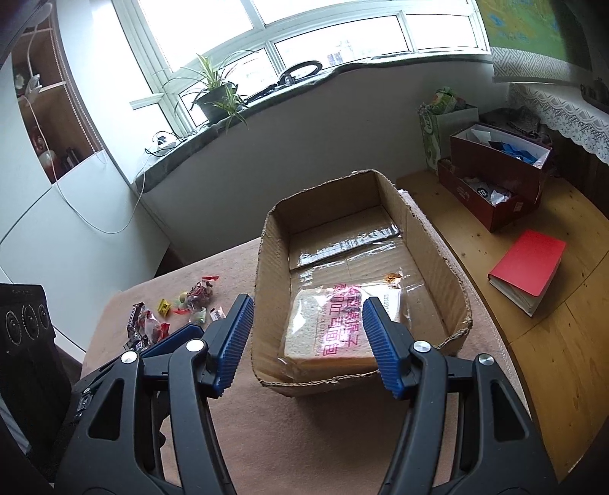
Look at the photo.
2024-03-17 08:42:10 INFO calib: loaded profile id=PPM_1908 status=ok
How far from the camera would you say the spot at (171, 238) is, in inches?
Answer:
approx. 35.8 inches
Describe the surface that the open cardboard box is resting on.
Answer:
a pinkish-beige cloth-like surface
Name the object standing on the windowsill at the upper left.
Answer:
a potted plant
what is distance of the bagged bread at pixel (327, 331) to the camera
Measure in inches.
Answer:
approx. 7.2 inches
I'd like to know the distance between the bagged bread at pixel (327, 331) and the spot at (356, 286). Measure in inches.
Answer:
approx. 2.0 inches
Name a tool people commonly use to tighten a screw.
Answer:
a screwdriver
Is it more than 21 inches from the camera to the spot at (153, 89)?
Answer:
yes
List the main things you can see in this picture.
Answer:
cardboard box, packaged bread, wrapped snacks, red book, potted plant, boxes, window, gripper
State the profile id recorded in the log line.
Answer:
The profile id is PPM_1908.
